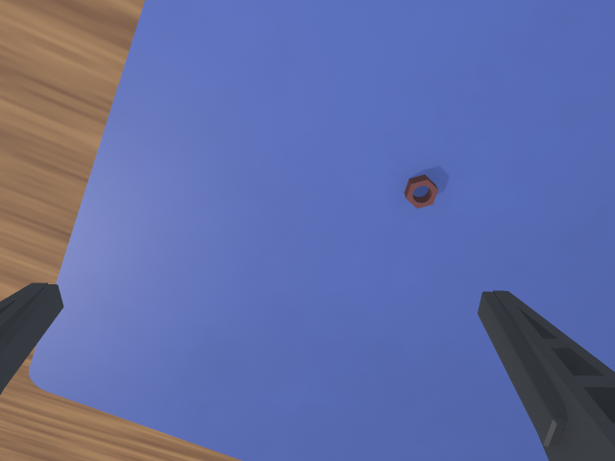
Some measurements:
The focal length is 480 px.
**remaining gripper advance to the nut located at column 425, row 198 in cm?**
12.2 centimeters

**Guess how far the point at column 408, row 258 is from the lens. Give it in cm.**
24.3 centimeters

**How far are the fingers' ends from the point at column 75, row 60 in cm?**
16.1 centimeters

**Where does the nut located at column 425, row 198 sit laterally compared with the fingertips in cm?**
right 6.2 centimeters

